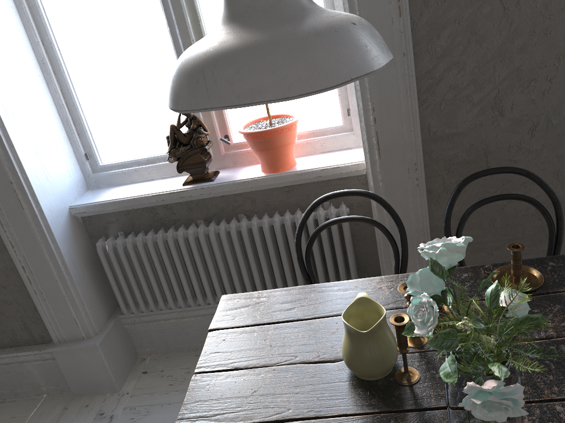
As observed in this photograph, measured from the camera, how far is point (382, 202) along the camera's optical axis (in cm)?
170

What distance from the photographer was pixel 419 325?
2.69ft

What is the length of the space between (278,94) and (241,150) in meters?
1.63

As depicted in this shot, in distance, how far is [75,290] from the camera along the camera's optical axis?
220 cm

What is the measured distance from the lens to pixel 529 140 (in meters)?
1.77

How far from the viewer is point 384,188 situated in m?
1.85

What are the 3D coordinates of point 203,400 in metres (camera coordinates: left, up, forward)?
(0.24, -0.46, 1.20)

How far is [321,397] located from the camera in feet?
3.71

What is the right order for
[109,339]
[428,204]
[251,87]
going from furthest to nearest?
[109,339] > [428,204] > [251,87]

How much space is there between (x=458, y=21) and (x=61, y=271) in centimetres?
188

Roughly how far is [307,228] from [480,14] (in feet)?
3.65

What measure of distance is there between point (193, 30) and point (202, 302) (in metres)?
1.22

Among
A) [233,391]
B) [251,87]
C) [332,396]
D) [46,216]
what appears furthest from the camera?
[46,216]

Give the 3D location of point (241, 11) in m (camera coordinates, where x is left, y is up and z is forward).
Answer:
(0.09, 0.29, 0.72)

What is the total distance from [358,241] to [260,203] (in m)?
0.48

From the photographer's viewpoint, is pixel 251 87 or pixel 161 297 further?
pixel 161 297

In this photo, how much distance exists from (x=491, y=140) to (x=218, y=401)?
4.23 ft

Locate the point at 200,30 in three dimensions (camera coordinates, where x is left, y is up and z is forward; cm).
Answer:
(44, 77, 207)

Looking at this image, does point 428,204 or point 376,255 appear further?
point 376,255

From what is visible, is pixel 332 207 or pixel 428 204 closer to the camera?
pixel 428 204

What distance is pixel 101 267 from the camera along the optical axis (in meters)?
2.40

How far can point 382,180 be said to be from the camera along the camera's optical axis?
1.84 meters

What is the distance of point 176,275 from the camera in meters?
2.31
